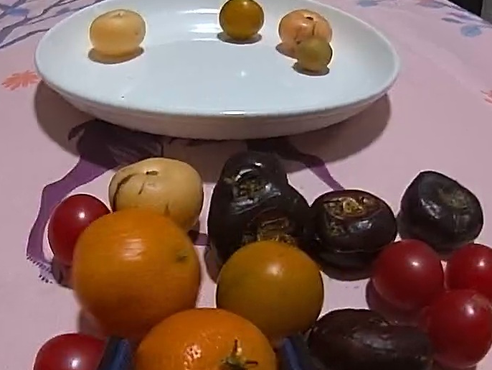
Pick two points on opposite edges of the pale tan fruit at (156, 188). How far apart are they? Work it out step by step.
Actual size ≈ 4.0 cm
Opposite edges: (113, 175), (202, 202)
Apparent size = √((202 − 113)² + (202 − 175)²) = 93 px
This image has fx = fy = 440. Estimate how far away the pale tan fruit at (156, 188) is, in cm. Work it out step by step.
Depth = focal length × actual size / apparent size = 440 × 4.0 / 93 = 18.9 cm
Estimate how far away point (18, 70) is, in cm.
33.1
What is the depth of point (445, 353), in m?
0.139
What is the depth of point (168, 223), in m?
0.152
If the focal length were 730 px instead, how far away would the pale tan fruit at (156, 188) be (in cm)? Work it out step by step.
Depth = focal length × actual size / apparent size = 730 × 4.0 / 93 = 31.4 cm
